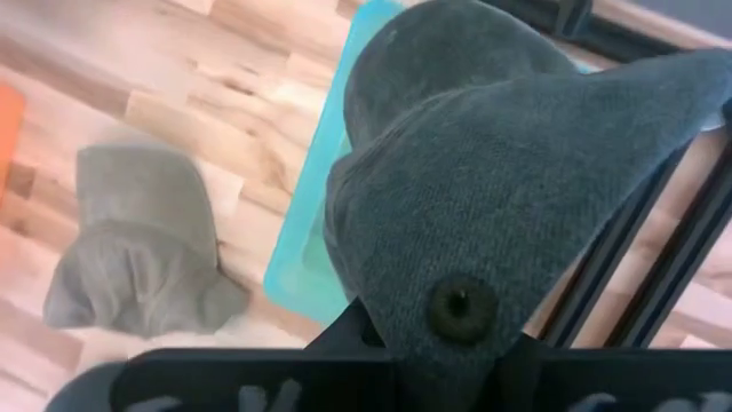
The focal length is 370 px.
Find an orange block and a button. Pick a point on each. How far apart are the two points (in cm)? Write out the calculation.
Orange block: at (12, 98), depth ≈ 39.2 cm
Button: at (463, 301), depth ≈ 6.1 cm
Difference in the image plane ≈ 41.7 cm
Depth difference = 39.2 − 6.1 = 33.1 cm
Distance = √(difference in the image plane² + depth difference²) = √(41.7² + 33.1²) = 53.2 cm
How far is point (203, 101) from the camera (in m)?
0.371
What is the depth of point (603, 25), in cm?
28.9
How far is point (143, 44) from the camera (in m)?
0.373
